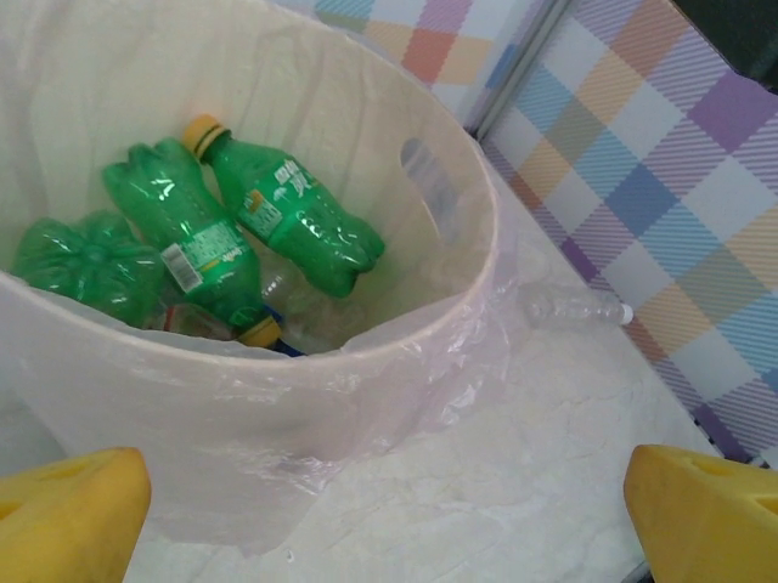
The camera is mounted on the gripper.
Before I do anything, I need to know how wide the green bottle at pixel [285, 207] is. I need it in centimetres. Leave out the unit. 5.8
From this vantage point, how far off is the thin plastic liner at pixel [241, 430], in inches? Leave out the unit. 5.9
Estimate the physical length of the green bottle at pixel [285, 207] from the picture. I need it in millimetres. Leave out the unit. 161
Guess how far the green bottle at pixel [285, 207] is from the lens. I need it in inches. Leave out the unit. 12.7
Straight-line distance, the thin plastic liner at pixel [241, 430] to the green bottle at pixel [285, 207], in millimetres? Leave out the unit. 202
